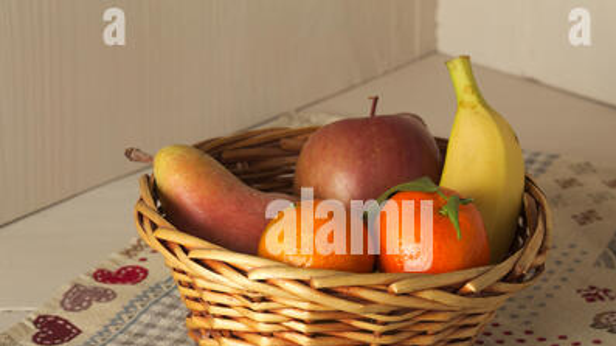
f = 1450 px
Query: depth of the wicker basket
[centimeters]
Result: The wicker basket sits about 70.1 cm away.
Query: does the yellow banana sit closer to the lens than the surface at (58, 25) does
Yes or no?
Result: Yes
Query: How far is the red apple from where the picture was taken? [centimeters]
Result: 80.9 cm or so.
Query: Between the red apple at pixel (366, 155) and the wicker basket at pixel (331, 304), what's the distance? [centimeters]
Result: I'd say 13.5 cm.
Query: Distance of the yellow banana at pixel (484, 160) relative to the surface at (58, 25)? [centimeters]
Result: roughly 34.6 cm
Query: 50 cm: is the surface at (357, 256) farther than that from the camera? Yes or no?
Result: Yes
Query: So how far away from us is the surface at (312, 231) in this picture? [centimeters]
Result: Its depth is about 72.9 cm.
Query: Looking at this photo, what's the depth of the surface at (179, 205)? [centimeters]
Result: Around 79.4 cm.
